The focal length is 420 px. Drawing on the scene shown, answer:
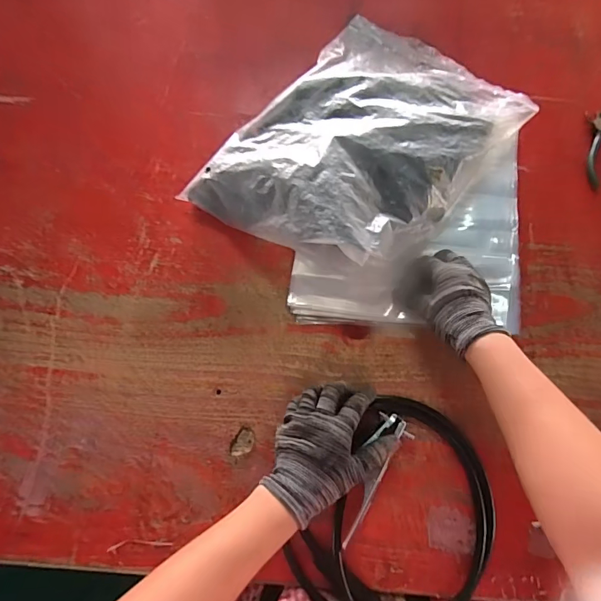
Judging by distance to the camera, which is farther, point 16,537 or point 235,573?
point 16,537

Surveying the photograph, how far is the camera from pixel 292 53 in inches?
23.83

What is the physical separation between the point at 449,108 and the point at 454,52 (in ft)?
0.46

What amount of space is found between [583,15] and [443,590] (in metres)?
0.77

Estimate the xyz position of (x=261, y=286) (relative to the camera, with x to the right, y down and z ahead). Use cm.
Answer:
(-4.4, -1.7, 51.4)

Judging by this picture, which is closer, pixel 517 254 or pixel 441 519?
pixel 441 519

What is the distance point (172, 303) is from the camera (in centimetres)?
51.1

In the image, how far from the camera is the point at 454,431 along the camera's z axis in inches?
17.54

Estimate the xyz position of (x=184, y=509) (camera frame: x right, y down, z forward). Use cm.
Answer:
(-11.8, 21.6, 44.2)

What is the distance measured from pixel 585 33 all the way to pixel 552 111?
159mm

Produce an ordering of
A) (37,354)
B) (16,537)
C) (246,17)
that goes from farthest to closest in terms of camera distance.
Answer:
(246,17) > (37,354) > (16,537)

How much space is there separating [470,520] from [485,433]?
8.9 centimetres

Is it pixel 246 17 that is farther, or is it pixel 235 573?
pixel 246 17

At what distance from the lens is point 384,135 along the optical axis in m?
0.48

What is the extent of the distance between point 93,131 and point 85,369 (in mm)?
310

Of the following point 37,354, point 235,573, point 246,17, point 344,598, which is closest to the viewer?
point 235,573

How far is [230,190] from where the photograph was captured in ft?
1.66

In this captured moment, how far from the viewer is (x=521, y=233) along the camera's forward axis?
505 mm

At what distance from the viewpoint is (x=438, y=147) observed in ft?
1.58

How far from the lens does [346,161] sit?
0.47 metres

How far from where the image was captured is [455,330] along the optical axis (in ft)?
1.35

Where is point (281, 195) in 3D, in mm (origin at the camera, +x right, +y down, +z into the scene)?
(-19, -116, 472)

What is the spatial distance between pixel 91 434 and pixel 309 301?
0.28m
